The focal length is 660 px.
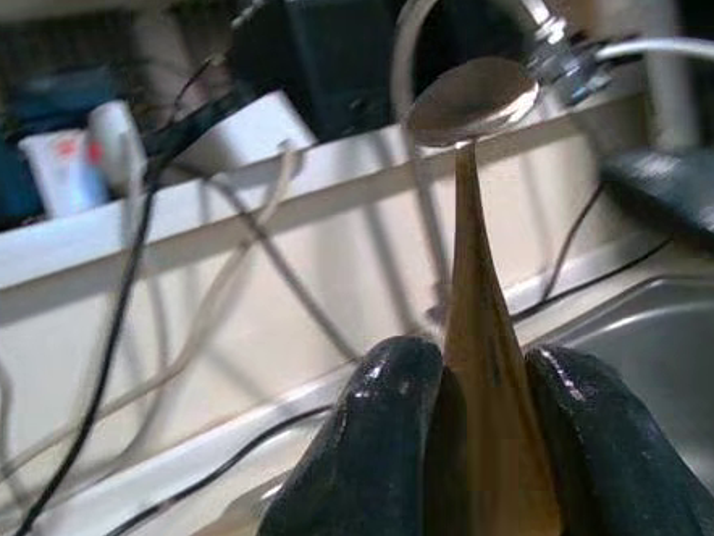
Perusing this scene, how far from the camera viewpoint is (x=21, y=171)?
20.09 inches

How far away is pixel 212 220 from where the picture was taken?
510 mm

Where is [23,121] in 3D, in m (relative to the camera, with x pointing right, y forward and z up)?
(-0.245, 0.514, 0.107)

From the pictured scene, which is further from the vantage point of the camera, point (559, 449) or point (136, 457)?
point (136, 457)

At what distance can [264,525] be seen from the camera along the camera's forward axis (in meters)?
0.065

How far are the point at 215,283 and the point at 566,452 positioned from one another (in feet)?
1.589

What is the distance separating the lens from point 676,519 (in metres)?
0.057

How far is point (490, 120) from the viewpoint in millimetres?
131

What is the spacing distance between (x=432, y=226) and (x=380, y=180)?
0.250 feet

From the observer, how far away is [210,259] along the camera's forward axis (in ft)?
1.761

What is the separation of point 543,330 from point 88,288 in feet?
1.343

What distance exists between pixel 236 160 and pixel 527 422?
0.442 m

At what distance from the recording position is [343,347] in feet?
1.959

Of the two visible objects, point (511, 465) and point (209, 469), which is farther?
point (209, 469)

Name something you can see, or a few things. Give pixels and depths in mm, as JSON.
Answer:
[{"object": "long brass-coloured metal spoon", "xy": [478, 360], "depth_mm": 95}]

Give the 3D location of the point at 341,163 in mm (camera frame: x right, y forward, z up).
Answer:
(-11, 561, 87)

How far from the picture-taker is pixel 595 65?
1.270ft

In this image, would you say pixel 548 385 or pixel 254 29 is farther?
pixel 254 29
